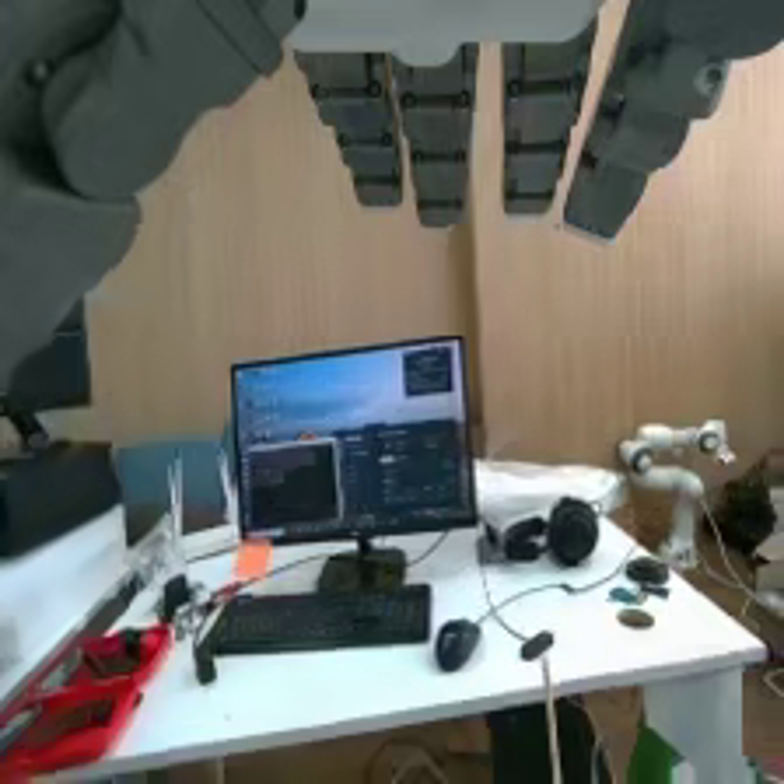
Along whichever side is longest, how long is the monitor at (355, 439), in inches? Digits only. 20.9
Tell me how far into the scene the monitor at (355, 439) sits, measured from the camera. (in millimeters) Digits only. 1087
